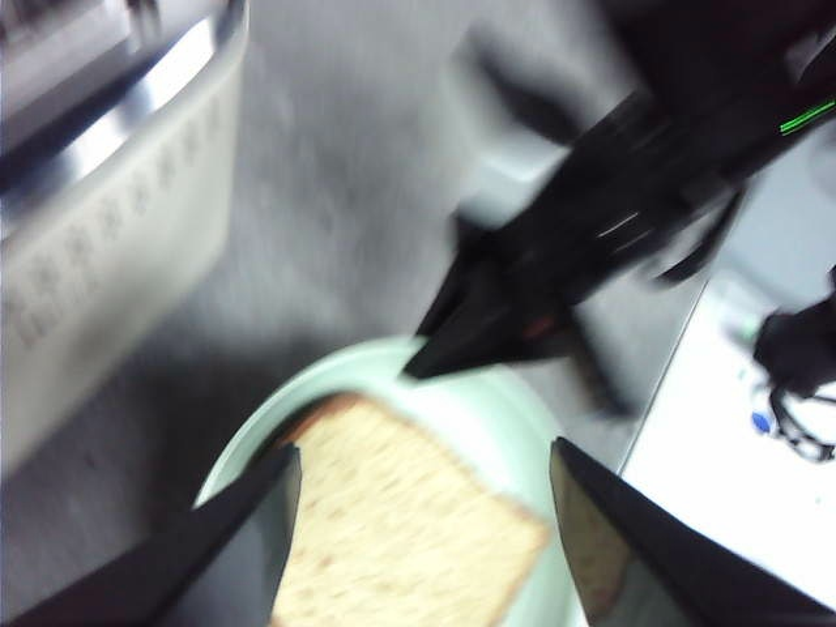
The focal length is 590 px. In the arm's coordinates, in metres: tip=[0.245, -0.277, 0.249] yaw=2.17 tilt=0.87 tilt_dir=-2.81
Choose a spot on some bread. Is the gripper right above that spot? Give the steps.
Bread: pixel (405, 524)
Where the gripper would land: (339, 531)
Gap right in the image ≈ 0.027 m
Gap up in the image ≈ 0.004 m
Image right, in the arm's axes = (cos(yaw), sin(yaw)) = (cos(2.17), sin(2.17)) = (-0.564, 0.826)
Image up, in the arm's axes = (-sin(yaw), cos(yaw)) = (-0.826, -0.564)
Move = gap right × image right + gap up × image up = 0.027 × (-0.564, 0.826) + 0.004 × (-0.826, -0.564) = (-0.019, 0.020) m
Goal = tip + move = (0.245, -0.277) + (-0.019, 0.020) = (0.226, -0.257) m
Length of the move = √((-0.019)² + 0.020²) = 0.028 m
Lined up (within 0.02 m)? 0.028 ≥ 0.02, so no
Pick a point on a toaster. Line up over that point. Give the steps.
Toaster: pixel (106, 261)
Where the gripper would land: (339, 531)
Gap right in the image ≈ -0.094 m
Gap up in the image ≈ 0.086 m
Image right, in the arm's axes = (cos(yaw), sin(yaw)) = (cos(2.17), sin(2.17)) = (-0.564, 0.826)
Image up, in the arm's axes = (-sin(yaw), cos(yaw)) = (-0.826, -0.564)
Move = gap right × image right + gap up × image up = -0.094 × (-0.564, 0.826) + 0.086 × (-0.826, -0.564) = (-0.018, -0.126) m
Goal = tip + move = (0.245, -0.277) + (-0.018, -0.126) = (0.227, -0.403) m
Length of the move = √((-0.018)² + (-0.126)²) = 0.127 m
Lined up to begin with (within 0.02 m)? 0.127 ≥ 0.02, so no
